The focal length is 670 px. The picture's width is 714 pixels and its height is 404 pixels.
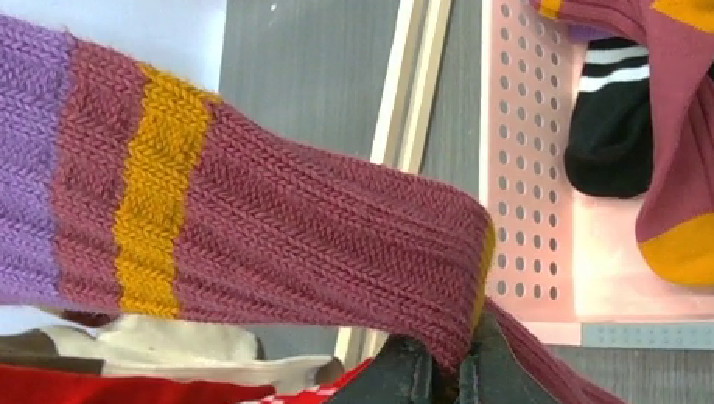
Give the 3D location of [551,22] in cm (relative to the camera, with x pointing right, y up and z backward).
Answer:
(12.3, 11.3, -41.8)

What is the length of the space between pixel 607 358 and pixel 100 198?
0.339 metres

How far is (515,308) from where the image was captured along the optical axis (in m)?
0.363

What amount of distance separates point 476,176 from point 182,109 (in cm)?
39.5

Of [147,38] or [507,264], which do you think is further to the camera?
[147,38]

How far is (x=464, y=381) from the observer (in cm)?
9.8

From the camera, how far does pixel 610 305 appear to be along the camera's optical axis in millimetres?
376

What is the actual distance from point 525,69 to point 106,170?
1.084 feet

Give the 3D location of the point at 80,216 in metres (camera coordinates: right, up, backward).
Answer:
(-0.042, -0.003, -0.110)

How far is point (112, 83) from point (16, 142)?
17 millimetres

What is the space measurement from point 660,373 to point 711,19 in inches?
7.52

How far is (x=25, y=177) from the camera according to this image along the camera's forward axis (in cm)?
10.8

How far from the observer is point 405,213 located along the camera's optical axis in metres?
0.112

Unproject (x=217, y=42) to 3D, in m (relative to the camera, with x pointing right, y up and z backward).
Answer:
(-0.163, 0.190, -0.851)

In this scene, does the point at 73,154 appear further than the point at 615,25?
No

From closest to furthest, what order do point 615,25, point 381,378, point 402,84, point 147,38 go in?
point 381,378
point 615,25
point 402,84
point 147,38

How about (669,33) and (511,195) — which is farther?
(511,195)

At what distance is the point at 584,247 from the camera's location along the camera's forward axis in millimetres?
397

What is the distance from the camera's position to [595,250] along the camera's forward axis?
15.37 inches

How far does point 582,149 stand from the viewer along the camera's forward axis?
0.366 meters

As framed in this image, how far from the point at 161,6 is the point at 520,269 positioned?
0.600m

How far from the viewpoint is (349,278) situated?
0.111 m

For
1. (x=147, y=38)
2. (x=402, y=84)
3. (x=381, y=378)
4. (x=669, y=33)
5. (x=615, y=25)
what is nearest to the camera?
(x=381, y=378)
